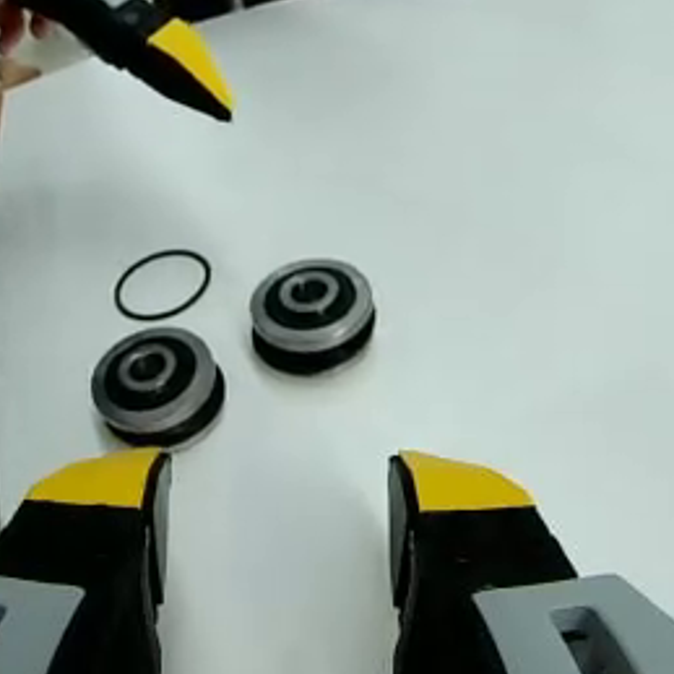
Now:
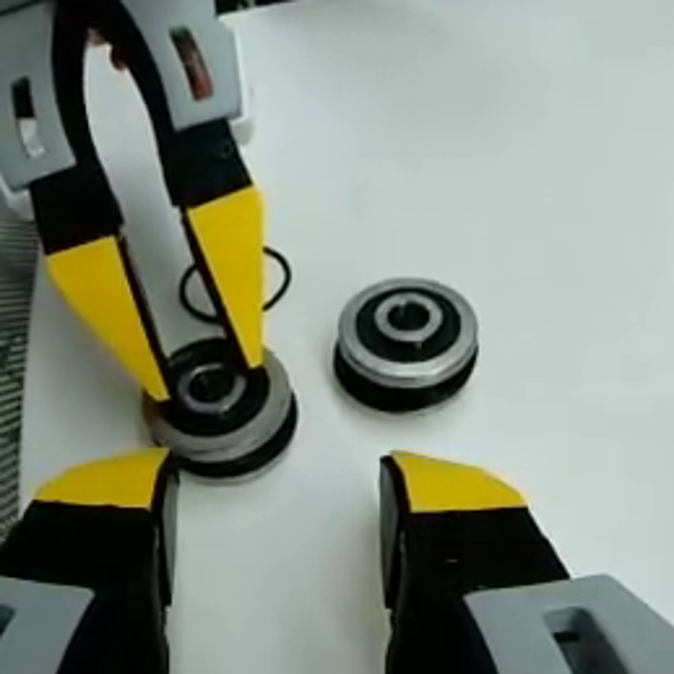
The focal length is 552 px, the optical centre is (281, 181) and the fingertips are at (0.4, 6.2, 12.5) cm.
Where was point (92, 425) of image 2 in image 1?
[57, 429]
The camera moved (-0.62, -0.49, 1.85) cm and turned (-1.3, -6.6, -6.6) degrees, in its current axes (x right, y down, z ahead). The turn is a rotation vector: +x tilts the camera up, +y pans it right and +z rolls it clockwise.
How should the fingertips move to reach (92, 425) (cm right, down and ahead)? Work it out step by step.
Same point in image 1: (57, 429)
Lens distortion: significant, but it mostly cancels in the depth
Corrected for the turn = (57, 429) rotated by (1.3, 6.6, 6.6) degrees = (105, 382)
Disparity in y = 382 - 425 = -43 px
Pixels from centre = 382 - 181 = 201 px
Depth = (focal length × move down - pixels from centre × move ahead) / disparity = (552 × (-0.49) - 201 × 1.85) / (-43) = (-270.48 - 371.85) / (-43) = -642.33 / (-43) = 14.9 cm
Right of the camera ≈ -5.7 cm
Down from the camera ≈ 7.4 cm
Offset = (right, down, depth) - fingertips = (-5.7, 7.4, 14.9) - (0.4, 6.2, 12.5) = (-6.1, 1.2, 2.4) cm
Would the fingertips close on that exact spot? no
